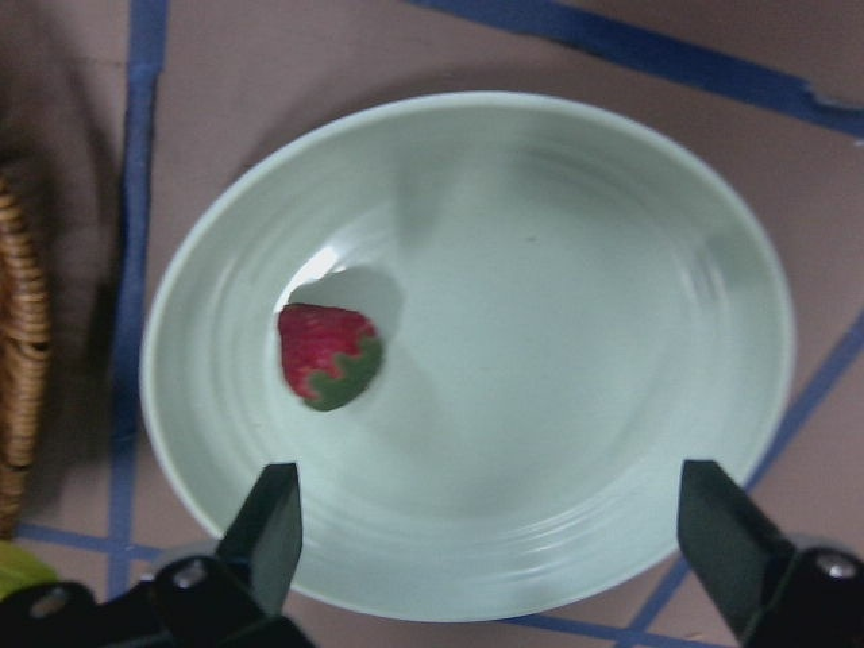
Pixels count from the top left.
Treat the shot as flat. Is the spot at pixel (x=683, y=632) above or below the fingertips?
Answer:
Below.
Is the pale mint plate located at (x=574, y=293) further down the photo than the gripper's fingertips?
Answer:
No.
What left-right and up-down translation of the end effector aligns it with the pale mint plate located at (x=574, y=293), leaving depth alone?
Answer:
Right: 1.1 inches, up: 1.5 inches.
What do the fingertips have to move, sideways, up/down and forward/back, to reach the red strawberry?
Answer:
Left: 1.7 inches, up: 1.1 inches, forward: 1.0 inches.
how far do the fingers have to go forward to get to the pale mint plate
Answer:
1.8 inches.
